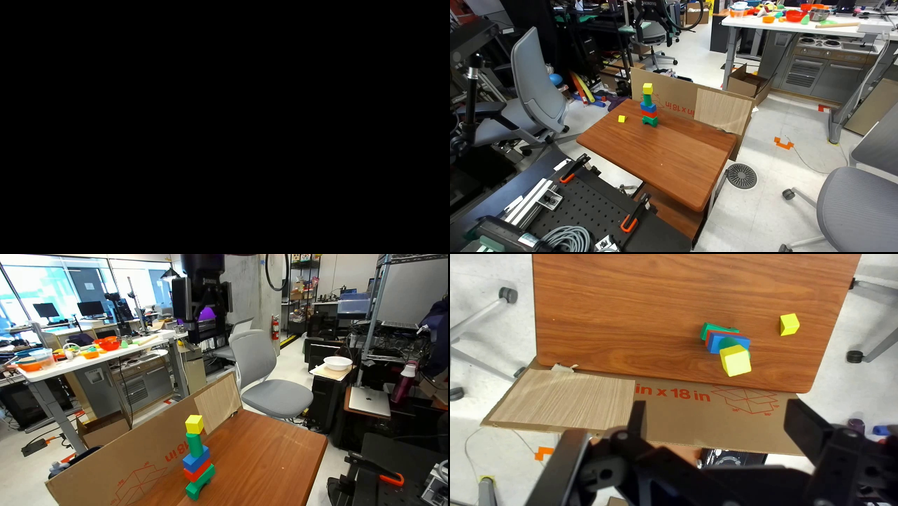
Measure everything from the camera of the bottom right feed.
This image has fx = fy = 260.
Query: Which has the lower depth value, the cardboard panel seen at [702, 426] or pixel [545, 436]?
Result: cardboard panel seen at [702, 426]
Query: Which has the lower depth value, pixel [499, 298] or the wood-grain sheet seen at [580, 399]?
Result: wood-grain sheet seen at [580, 399]
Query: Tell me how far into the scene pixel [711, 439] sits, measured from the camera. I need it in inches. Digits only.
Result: 18.0
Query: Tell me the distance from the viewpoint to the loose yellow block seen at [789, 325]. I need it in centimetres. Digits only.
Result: 50.1
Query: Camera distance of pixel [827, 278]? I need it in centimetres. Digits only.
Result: 49.4
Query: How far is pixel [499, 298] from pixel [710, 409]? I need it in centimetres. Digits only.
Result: 109.1
